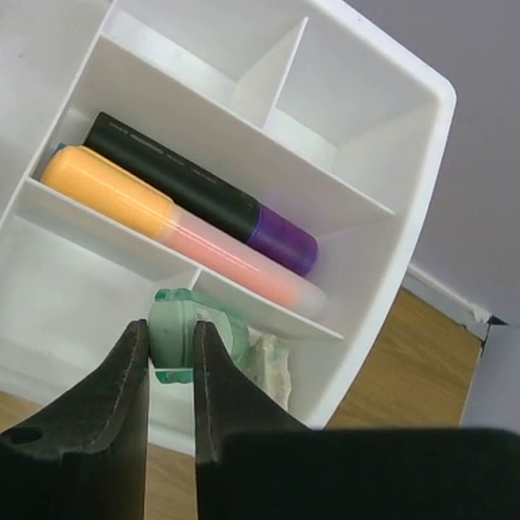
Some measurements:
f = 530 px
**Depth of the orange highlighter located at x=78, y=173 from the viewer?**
about 6.6in

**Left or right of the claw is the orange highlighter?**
left

